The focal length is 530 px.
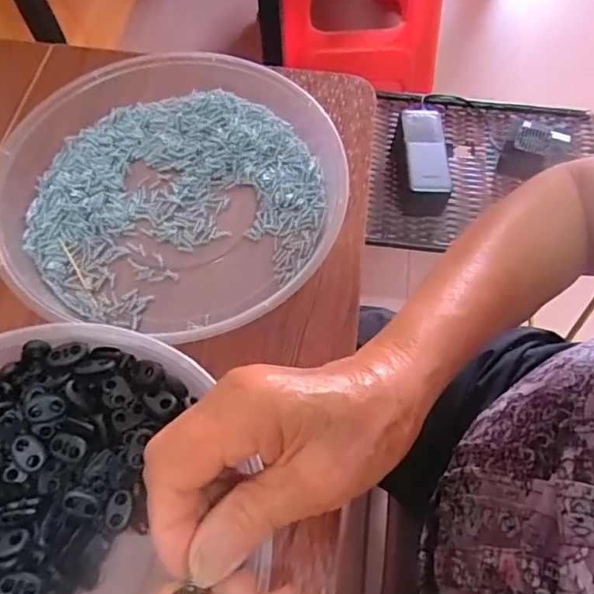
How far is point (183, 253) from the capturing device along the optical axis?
374 millimetres

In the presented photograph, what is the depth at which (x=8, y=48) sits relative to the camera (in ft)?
1.52

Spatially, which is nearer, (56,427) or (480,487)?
(56,427)

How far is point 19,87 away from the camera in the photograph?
17.89 inches

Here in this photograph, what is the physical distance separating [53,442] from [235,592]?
13.6cm

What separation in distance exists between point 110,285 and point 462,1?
4.861 ft

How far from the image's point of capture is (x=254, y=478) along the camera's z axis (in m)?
0.21

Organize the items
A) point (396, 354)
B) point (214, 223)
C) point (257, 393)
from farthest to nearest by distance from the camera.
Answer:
point (214, 223)
point (396, 354)
point (257, 393)

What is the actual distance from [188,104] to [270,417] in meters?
0.31

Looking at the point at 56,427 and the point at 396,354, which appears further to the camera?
the point at 56,427

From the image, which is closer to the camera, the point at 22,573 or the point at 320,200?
the point at 22,573

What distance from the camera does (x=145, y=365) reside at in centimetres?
31.1

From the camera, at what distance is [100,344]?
316 mm

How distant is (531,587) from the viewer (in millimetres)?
264

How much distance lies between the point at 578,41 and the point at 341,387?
2.13 meters

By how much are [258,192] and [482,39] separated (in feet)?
5.27

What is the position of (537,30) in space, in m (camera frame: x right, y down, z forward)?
(0.836, -0.929, 1.730)

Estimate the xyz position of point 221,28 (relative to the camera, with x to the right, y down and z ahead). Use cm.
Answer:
(-24.0, -85.9, 165.0)

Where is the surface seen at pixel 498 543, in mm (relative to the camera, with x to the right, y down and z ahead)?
(117, 142, 309)

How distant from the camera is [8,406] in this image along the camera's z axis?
0.30m

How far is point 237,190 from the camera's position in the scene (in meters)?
0.39

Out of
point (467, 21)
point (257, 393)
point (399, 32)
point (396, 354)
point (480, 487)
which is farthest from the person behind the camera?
point (467, 21)

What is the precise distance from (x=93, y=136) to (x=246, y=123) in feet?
0.38
